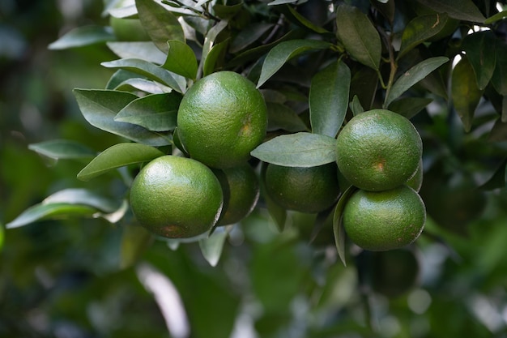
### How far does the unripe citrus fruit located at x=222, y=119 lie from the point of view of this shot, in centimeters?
67.9 centimeters

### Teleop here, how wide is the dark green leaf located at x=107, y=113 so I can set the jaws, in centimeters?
3.1 centimeters

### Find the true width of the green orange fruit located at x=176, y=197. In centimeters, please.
6.2 centimeters

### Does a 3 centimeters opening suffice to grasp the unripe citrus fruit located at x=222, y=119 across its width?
No

